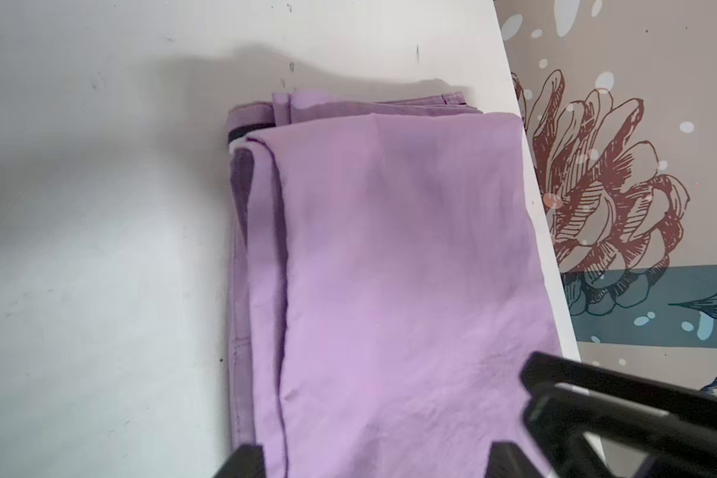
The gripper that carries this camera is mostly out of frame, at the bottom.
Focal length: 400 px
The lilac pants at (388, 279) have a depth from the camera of 21 cm.
